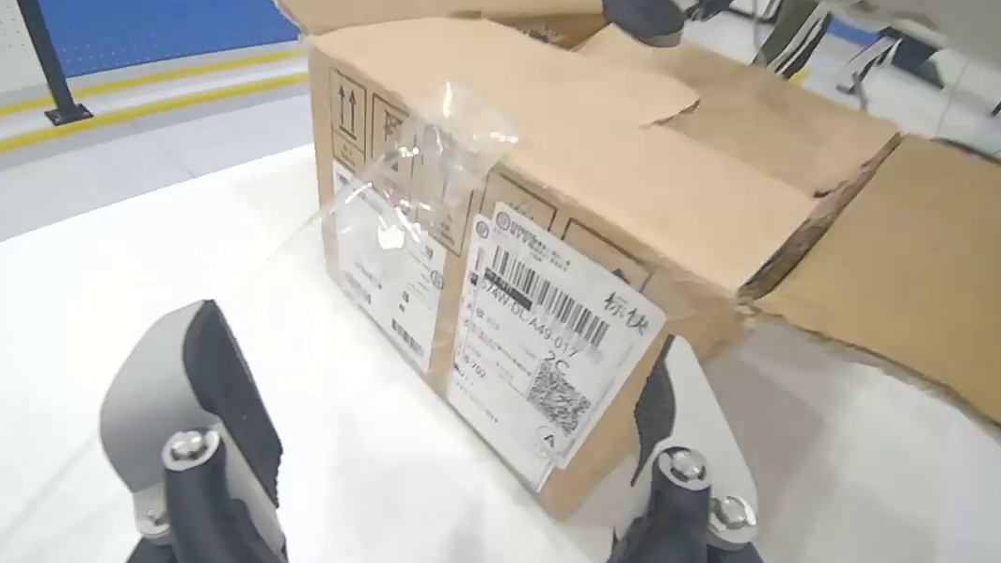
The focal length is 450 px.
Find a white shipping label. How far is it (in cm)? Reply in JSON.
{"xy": [551, 334], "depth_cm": 17.7}
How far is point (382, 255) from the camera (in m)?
0.251
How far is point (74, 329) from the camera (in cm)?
28.9
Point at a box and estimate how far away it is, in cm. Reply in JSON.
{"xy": [651, 200], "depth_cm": 14.9}
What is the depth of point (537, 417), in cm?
20.5
